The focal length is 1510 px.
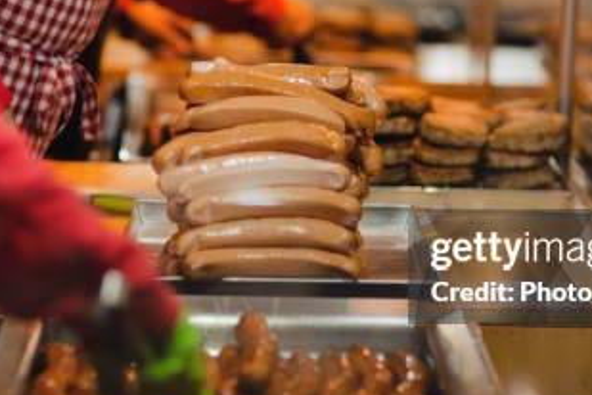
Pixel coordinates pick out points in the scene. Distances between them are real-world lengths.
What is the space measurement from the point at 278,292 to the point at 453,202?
914 millimetres

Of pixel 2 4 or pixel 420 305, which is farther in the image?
pixel 2 4

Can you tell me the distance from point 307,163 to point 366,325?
0.33 metres

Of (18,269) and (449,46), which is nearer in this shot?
(18,269)

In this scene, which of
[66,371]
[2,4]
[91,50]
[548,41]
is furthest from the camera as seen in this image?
[548,41]

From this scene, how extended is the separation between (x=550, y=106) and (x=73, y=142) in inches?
52.6

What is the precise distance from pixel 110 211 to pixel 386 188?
65 centimetres

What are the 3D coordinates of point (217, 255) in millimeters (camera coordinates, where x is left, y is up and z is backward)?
(141, -104, -2714)

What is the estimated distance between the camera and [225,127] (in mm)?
2921

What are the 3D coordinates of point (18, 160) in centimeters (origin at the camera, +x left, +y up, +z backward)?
(31, 4, -171)

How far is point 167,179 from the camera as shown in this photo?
284 centimetres

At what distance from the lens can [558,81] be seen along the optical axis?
4155 mm

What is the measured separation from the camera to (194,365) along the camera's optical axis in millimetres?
1989

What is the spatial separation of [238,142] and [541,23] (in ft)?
13.1

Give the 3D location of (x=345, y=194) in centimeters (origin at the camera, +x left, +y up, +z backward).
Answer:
(-9, 1, -284)

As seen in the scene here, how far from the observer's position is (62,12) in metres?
3.41

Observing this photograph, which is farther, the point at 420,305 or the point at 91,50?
the point at 91,50

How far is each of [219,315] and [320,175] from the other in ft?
1.07

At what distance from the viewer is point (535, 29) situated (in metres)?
6.71

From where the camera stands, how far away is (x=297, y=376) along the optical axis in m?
2.47

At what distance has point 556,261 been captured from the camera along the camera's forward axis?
2.89 m

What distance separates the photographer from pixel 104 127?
4.90m

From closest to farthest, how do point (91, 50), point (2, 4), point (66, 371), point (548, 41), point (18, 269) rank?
point (18, 269) < point (66, 371) < point (2, 4) < point (91, 50) < point (548, 41)
